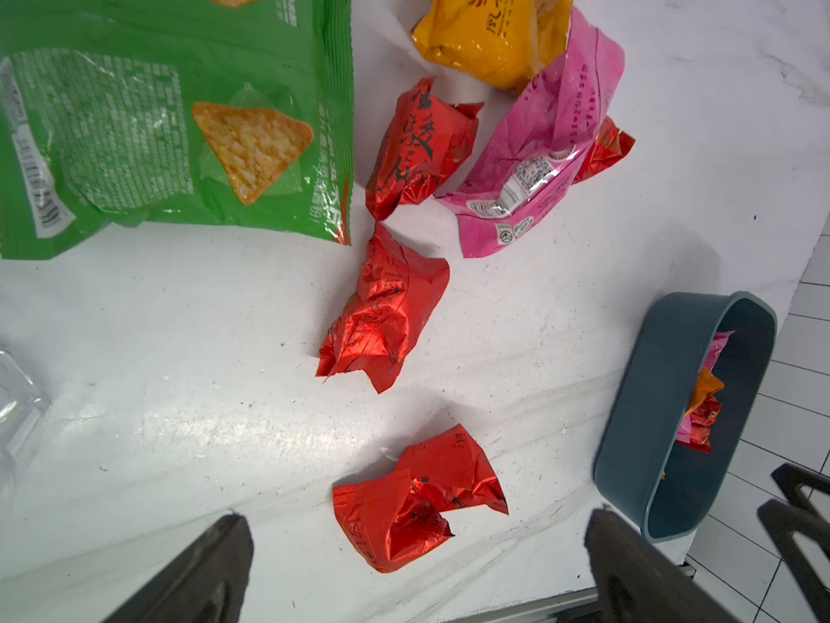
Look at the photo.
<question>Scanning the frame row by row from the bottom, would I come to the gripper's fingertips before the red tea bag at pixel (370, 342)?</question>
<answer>yes</answer>
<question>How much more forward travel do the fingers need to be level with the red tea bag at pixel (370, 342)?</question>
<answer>around 4.6 inches</answer>
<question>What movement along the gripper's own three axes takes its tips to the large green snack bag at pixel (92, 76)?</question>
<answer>3.8 inches left, 4.0 inches up, 2.7 inches forward</answer>
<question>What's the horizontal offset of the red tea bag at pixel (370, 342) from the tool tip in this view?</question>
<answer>0.7 inches left</answer>
